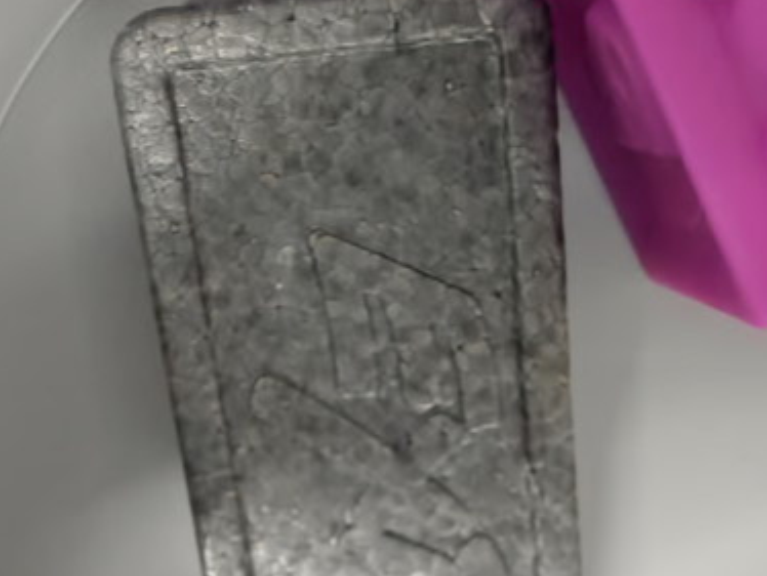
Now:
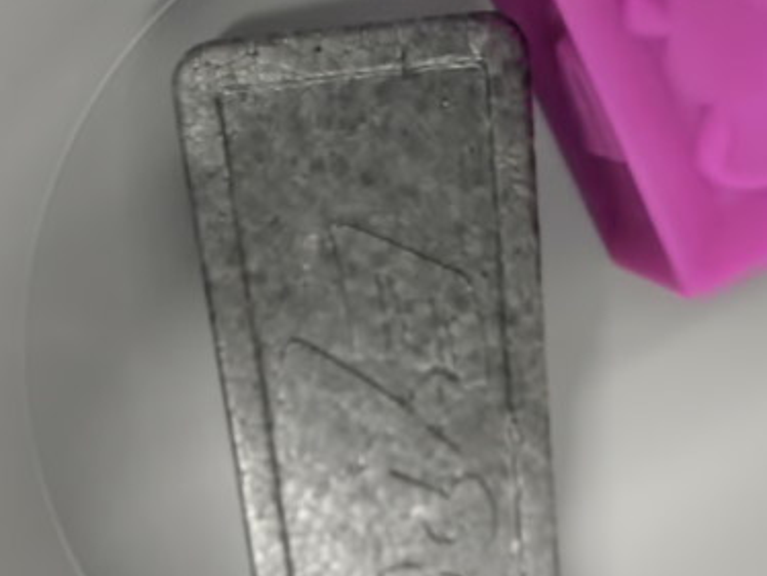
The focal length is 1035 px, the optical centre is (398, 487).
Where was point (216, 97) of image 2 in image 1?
[165, 78]
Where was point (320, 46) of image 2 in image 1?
[294, 14]
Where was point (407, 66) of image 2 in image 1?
[401, 40]
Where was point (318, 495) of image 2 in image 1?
[296, 559]
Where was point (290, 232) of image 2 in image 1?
[259, 244]
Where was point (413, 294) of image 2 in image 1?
[409, 319]
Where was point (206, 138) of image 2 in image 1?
[153, 128]
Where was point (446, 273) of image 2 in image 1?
[450, 294]
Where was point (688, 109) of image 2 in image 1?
[760, 87]
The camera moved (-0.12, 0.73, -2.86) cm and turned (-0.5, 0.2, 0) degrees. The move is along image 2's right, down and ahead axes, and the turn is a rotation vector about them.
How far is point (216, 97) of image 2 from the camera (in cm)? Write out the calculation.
In image 1: (165, 78)
Lens distortion: small
Corrected for the turn = (165, 78) rotated by (0.5, -0.2, 0) degrees = (160, 67)
Disparity in x = 160 - 216 = -56 px
Pixels from centre = 160 - 398 = -238 px
Depth = (focal length × move right - pixels from centre × move ahead) / disparity = (1035 × (-0.12) - (-238) × (-2.86)) / (-56) = (-124.2 - 680.68) / (-56) = -804.88 / (-56) = 14.4 cm
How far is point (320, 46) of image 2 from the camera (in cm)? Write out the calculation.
In image 1: (294, 14)
Lens distortion: small
Corrected for the turn = (294, 14) rotated by (0.5, -0.2, 0) degrees = (290, 3)
Disparity in y = 3 - 46 = -43 px
Pixels from centre = 3 - 487 = -484 px
Depth = (focal length × move down - pixels from centre × move ahead) / disparity = (1035 × 0.73 - (-484) × (-2.86)) / (-43) = (755.55 - 1384.24) / (-43) = -628.69 / (-43) = 14.6 cm
